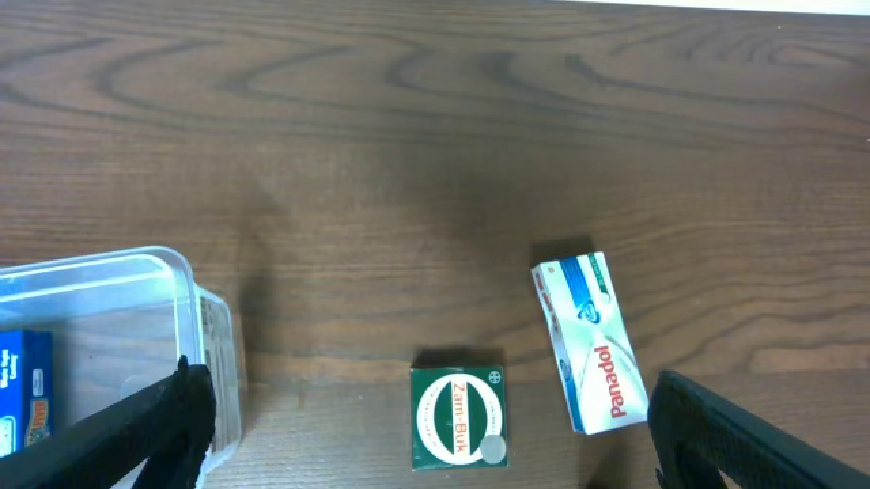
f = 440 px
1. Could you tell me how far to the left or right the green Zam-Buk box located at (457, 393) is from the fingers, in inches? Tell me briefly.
Something like 0.6 inches to the right.
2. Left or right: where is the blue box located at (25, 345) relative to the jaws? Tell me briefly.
Going by the photo, left.
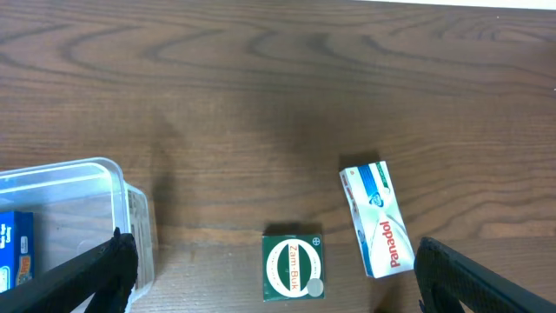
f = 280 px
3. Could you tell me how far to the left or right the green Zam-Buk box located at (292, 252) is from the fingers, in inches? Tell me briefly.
Something like 0.6 inches to the right.
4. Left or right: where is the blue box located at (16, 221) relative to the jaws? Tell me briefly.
Going by the photo, left.
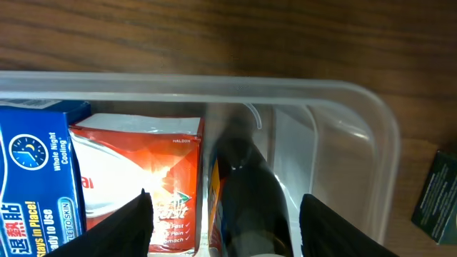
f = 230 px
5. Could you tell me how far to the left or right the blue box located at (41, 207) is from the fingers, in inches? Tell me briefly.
Something like 4.0 inches to the left.
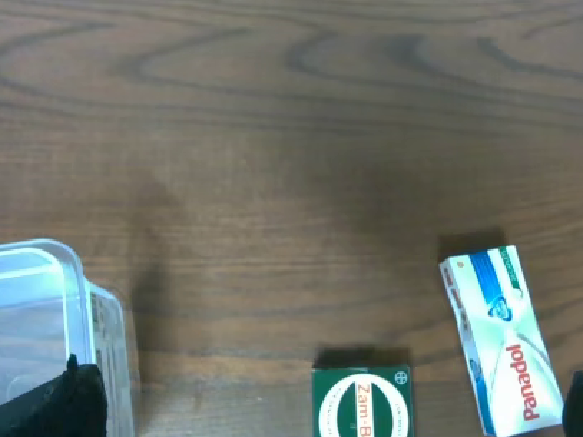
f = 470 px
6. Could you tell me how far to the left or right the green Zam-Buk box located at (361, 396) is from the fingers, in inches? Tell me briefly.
Something like 0.6 inches to the right.
